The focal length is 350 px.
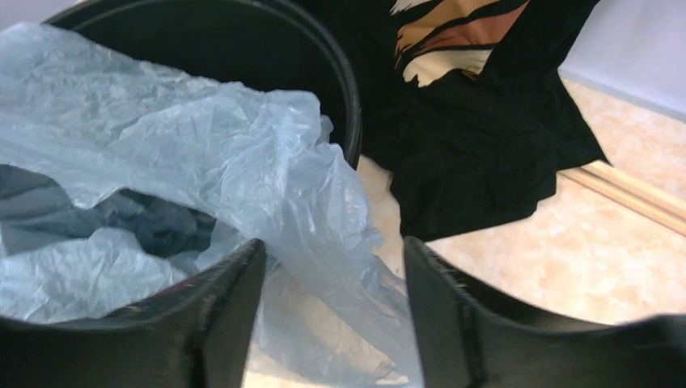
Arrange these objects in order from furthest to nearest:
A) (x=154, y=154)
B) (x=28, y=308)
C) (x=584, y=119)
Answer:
1. (x=584, y=119)
2. (x=154, y=154)
3. (x=28, y=308)

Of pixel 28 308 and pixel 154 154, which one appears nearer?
pixel 28 308

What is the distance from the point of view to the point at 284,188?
164mm

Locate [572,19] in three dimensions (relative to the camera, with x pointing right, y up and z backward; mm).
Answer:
(288, 222, -435)

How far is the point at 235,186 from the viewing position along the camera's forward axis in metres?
0.177

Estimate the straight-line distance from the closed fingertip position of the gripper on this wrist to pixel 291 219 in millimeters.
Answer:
26

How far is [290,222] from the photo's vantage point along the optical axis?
0.162m

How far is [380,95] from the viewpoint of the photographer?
48.4cm

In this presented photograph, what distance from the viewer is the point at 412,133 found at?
1.588ft

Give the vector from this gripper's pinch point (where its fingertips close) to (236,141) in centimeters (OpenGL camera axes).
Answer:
(-5.5, 5.1, -4.6)

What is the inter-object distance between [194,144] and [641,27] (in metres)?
0.600

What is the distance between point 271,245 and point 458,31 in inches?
15.84

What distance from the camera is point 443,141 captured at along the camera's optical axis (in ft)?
1.576

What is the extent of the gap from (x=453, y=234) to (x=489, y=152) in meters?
0.129

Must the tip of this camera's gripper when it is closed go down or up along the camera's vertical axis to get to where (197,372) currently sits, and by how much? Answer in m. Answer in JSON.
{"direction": "down", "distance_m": 0.019}

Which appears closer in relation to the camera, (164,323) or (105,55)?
(164,323)

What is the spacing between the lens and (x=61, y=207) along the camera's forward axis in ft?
0.685

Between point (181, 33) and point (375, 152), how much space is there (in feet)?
0.911

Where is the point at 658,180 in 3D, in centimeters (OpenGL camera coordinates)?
(43.3, 2.2, -47.4)

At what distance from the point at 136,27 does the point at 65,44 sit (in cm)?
4.7

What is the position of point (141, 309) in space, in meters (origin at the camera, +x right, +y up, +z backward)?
(-0.044, -0.025, -0.076)

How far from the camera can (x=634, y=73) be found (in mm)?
523

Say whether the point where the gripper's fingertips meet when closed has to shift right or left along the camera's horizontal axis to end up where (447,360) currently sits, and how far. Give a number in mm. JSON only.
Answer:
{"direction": "right", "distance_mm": 31}

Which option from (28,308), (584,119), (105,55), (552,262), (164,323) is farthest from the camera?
(584,119)

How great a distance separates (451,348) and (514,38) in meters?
0.495

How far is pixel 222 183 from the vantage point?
0.182 m

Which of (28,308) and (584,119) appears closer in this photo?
(28,308)
